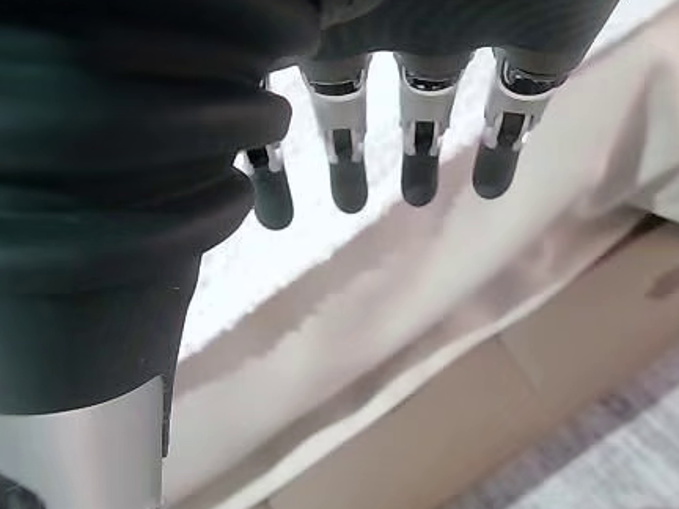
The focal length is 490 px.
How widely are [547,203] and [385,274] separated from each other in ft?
0.376

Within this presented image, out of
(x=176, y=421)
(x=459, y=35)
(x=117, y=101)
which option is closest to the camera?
(x=117, y=101)

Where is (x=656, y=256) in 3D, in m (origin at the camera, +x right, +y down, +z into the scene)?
(0.257, 0.002, 0.391)

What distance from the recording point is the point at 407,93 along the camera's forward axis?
13.8 cm

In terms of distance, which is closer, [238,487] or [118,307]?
[118,307]

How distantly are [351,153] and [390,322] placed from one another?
0.174 metres

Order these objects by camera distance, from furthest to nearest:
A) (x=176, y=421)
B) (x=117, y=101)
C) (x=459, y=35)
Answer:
1. (x=176, y=421)
2. (x=459, y=35)
3. (x=117, y=101)

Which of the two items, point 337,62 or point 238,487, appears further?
point 238,487

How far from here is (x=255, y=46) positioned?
0.060 metres

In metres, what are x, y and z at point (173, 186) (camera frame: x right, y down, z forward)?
(-0.020, -0.008, 0.062)

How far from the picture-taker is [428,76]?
125 millimetres

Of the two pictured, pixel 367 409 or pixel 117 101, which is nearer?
pixel 117 101

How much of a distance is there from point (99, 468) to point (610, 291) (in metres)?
0.407

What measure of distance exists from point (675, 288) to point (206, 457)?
1.236ft

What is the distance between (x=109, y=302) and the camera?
6.2 centimetres

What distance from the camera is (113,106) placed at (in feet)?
0.171

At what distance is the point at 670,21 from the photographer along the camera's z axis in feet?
0.917

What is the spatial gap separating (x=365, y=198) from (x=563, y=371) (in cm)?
27.6

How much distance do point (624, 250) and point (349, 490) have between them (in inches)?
11.60

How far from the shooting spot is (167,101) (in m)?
0.055

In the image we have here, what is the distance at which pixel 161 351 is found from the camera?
0.235 feet

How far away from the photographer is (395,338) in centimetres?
32.8

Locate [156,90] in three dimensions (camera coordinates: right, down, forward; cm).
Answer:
(-1.9, -1.7, 5.4)
